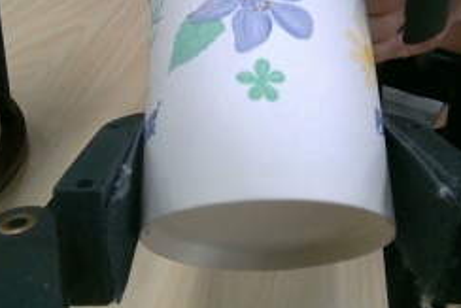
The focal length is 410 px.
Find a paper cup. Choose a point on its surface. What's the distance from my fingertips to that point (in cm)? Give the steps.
Where the fingertips would meet: pixel (256, 144), depth ~ 11.4 cm
Paper cup: pixel (267, 188), depth ~ 6.7 cm
Ahead = object depth - fingertip depth = 6.7 - 11.4 = -4.7 cm
Right of the fingertips ~ -0.2 cm
Down from the fingertips ~ 0.4 cm
Distance = sqrt(ahead**2 + right**2 + down**2) = sqrt((-4.7)**2 + (-0.2)**2 + 0.4**2) = 4.7 cm
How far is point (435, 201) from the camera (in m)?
0.072
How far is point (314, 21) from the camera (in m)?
0.079
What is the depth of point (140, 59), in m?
0.311
